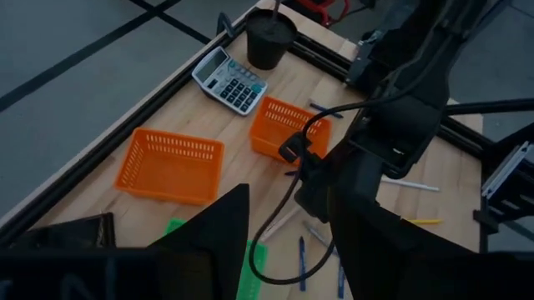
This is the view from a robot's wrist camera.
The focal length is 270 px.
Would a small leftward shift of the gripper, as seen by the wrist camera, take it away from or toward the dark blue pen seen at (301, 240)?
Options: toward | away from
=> away from
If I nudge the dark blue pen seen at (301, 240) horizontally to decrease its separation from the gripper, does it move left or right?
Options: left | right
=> left
